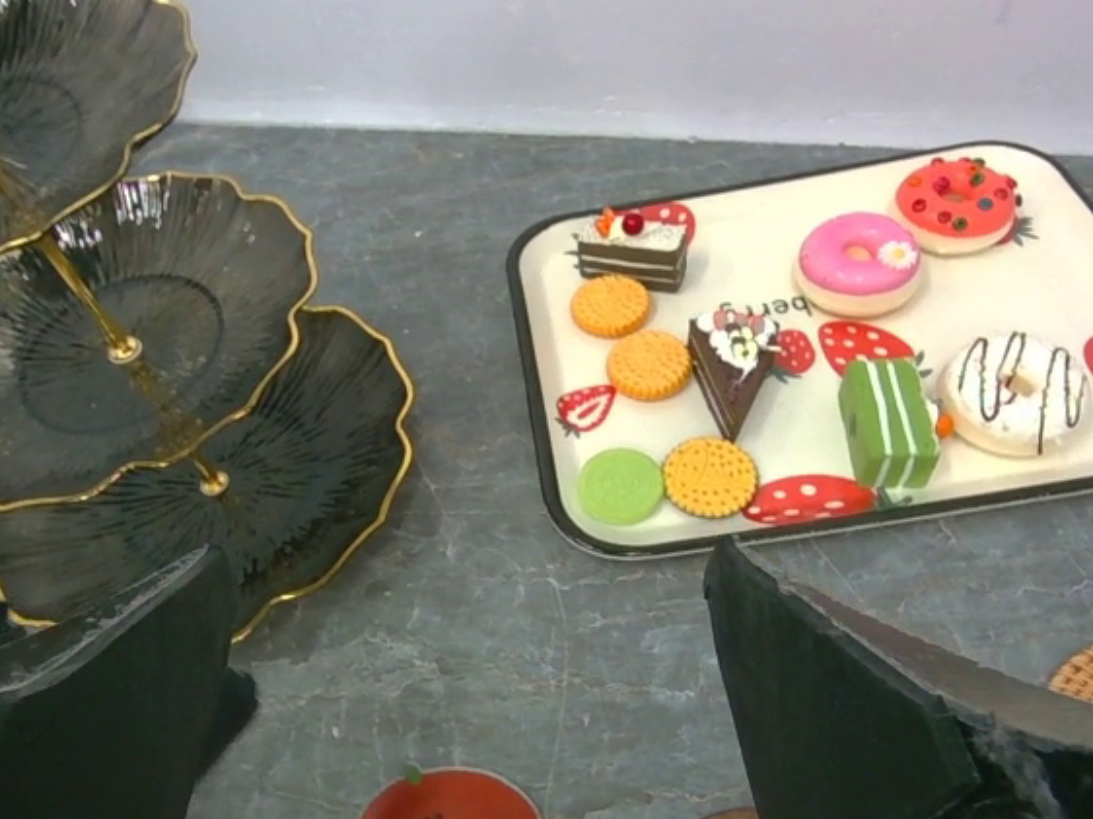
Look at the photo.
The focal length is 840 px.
Input: Is the red donut @ <953, 199> most distant from the left or right edge of the photo?
Output: Left.
Input: Which side edge of the image, right or left, would the red donut @ <953, 199> reach first if pushed sideways along the shortest route out?
Output: Right.
Input: After a left-right flip of the image, is the green macaron to the right or left of the pink donut @ <862, 253>?
Output: Right.
Input: With the origin at the pink donut @ <862, 253> and x increasing to the right in the image, is the green macaron's x coordinate positive or negative?
Output: Negative.
